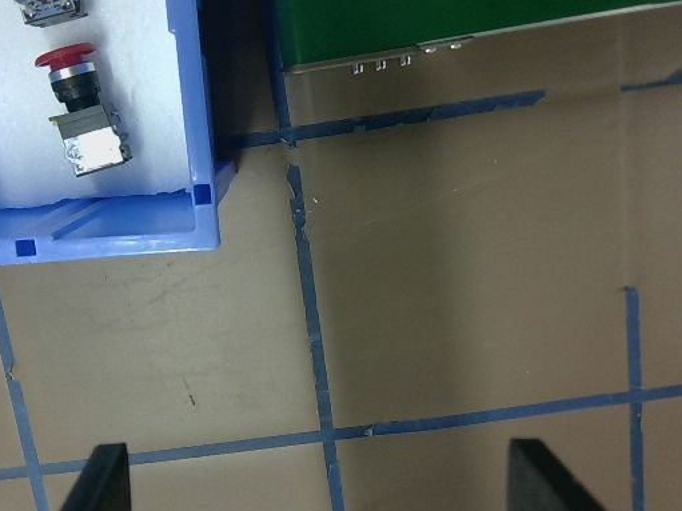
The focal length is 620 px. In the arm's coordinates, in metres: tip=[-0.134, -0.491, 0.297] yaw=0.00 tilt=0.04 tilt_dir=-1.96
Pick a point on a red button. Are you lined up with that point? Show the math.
Red button: pixel (75, 106)
Spot straight below the gripper: (291, 248)
Offset right in the picture ≈ -0.137 m
Offset up in the picture ≈ 0.105 m
Picture right, in the arm's axes = (cos(yaw), sin(yaw)) = (cos(0.00), sin(0.00)) = (1.000, 0.000)
Picture up, in the arm's axes = (-sin(yaw), cos(yaw)) = (0.000, 1.000)
Move = offset right × picture right + offset up × picture up = -0.137 × (1.000, 0.000) + 0.105 × (0.000, 1.000) = (-0.137, 0.105) m
New position = tip + move = (-0.134, -0.491) + (-0.137, 0.105) = (-0.271, -0.386) m
Distance to move = √((-0.137)² + 0.105²) = 0.173 m
Lined up (within 0.02 m)? 0.173 ≥ 0.02, so no
